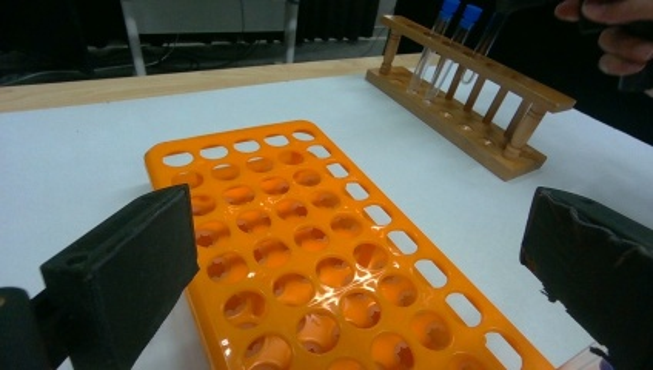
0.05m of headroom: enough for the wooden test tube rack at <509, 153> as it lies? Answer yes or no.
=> no
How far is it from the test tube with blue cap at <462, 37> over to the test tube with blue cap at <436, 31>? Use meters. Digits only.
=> 0.033
